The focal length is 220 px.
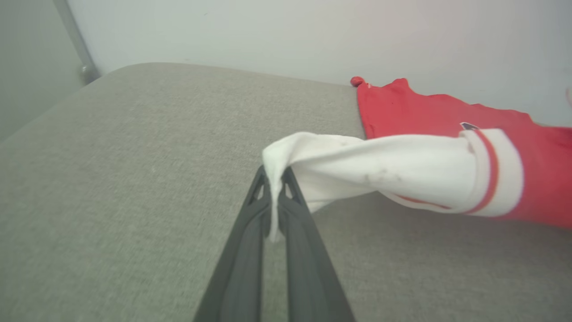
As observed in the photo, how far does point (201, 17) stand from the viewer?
0.491 meters

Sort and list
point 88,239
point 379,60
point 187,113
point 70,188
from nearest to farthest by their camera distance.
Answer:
1. point 88,239
2. point 70,188
3. point 187,113
4. point 379,60

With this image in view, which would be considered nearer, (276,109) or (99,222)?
(99,222)

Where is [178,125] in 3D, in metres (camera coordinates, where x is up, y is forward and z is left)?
(0.033, 0.245, 0.118)

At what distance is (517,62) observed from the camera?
0.471 metres

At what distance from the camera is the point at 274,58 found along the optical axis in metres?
0.533

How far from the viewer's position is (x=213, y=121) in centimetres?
25.6

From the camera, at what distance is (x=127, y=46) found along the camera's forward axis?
1.817 feet

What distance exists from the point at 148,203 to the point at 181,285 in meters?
0.072

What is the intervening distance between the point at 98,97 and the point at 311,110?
0.284m

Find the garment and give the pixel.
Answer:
(401, 166)

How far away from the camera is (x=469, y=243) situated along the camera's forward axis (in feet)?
0.556

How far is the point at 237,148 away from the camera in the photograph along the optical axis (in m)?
0.225

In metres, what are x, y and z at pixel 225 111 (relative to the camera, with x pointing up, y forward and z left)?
(0.055, 0.274, 0.073)

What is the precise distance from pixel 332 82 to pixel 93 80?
2.169ft

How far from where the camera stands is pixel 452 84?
524mm

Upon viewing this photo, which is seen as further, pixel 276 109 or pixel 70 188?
pixel 276 109

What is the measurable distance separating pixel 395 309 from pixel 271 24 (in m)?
0.530
